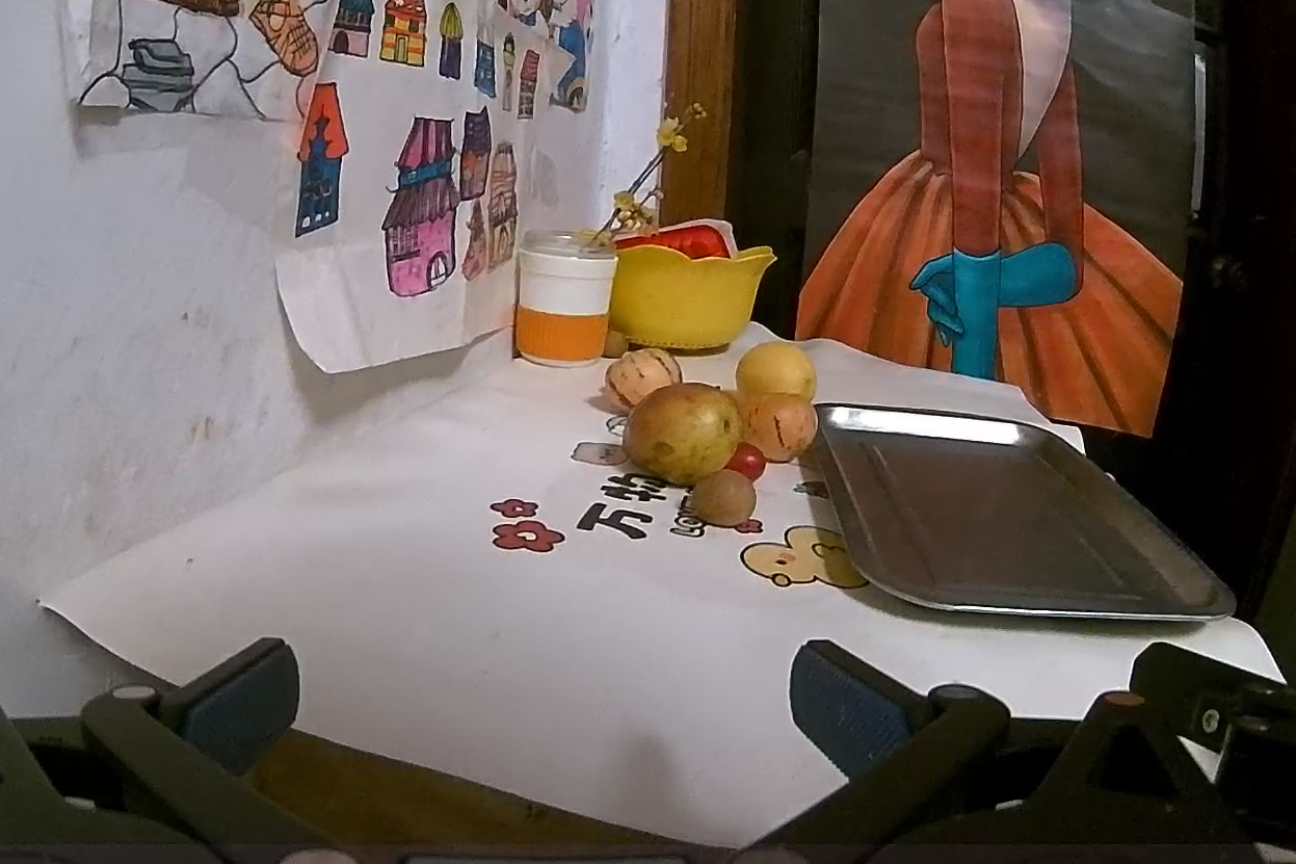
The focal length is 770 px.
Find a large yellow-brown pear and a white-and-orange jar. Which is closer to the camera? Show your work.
Large yellow-brown pear: pixel (681, 430), depth ~ 37.1 cm
White-and-orange jar: pixel (564, 300), depth ~ 61.7 cm
Compare the depths: 37.1 < 61.7
Answer: large yellow-brown pear
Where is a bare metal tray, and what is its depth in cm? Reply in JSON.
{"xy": [1006, 514], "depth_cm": 37.9}
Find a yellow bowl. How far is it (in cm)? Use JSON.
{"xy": [689, 295], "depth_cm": 66.5}
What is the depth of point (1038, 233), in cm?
87.1
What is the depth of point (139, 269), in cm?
26.6
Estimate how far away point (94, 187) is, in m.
0.234
